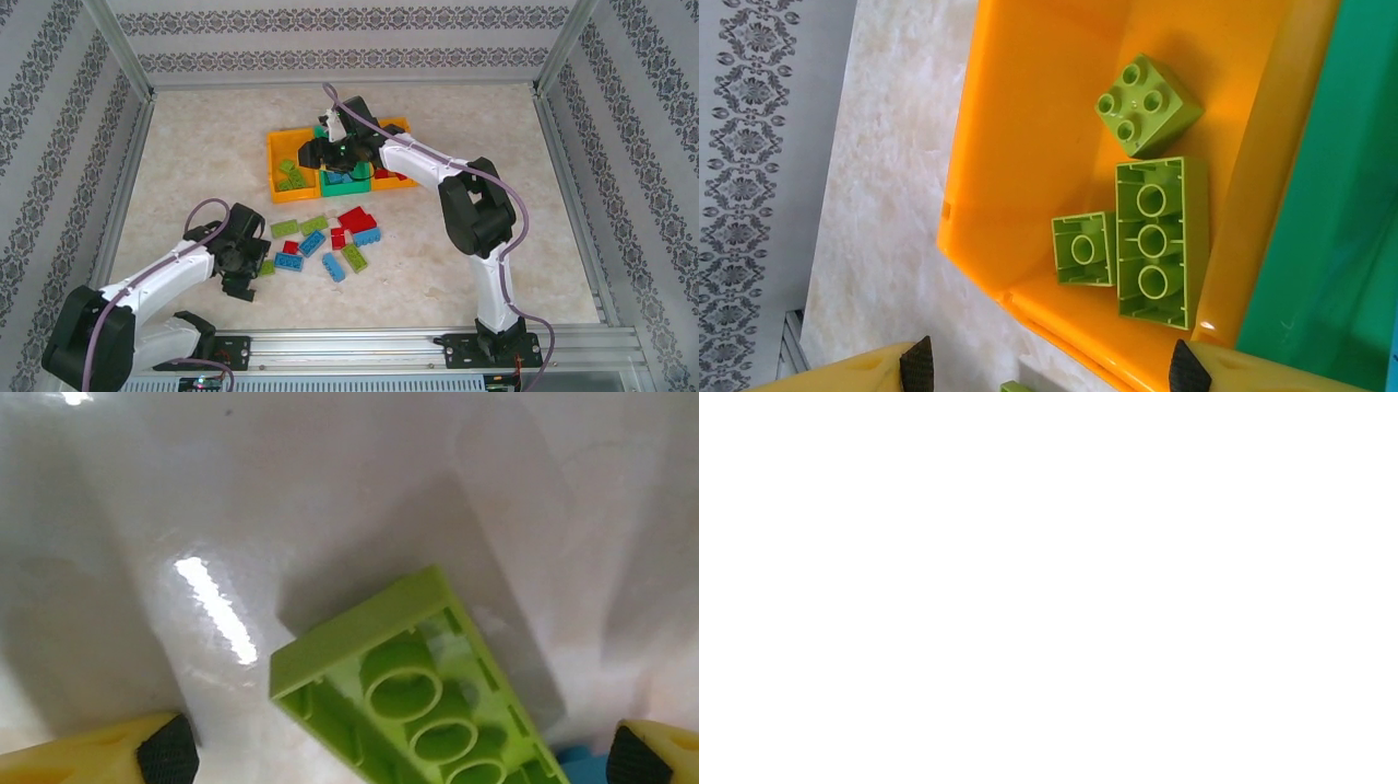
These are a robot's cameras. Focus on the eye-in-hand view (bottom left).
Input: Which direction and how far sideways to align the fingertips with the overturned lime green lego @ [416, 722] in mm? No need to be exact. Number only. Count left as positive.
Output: -3
